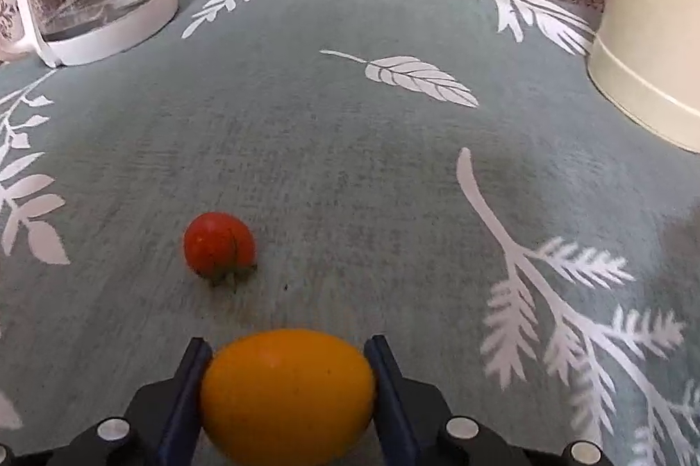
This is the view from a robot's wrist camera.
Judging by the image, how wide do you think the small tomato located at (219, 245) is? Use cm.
2.7 centimeters.
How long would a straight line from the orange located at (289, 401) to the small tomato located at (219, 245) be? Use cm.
7.5 centimeters.
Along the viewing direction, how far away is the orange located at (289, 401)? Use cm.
9.0 centimeters.
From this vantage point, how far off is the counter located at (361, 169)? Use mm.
190 millimeters.
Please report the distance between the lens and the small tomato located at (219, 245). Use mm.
153 millimeters.
